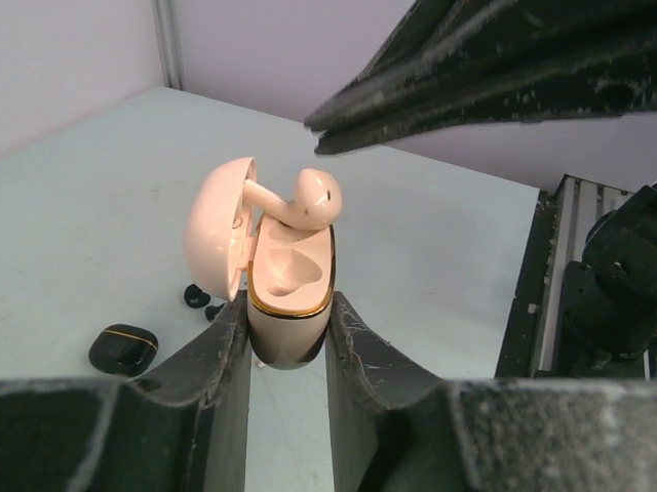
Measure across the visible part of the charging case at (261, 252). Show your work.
True span ≈ 4.8 cm
Endpoints: (203, 183), (325, 327)
Span in pixels = √((325 − 203)² + (327 − 183)²) = 189 px
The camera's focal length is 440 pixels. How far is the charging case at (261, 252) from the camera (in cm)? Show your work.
Depth = focal length × true span ÷ span in pixels = 440 × 4.8 ÷ 189 = 11.2 cm
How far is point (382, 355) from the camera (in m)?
0.092
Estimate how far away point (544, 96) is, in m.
0.113
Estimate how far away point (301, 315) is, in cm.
10.5
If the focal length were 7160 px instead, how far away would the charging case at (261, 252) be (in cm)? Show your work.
Depth = focal length × true span ÷ span in pixels = 7160 × 4.8 ÷ 189 = 181.8 cm
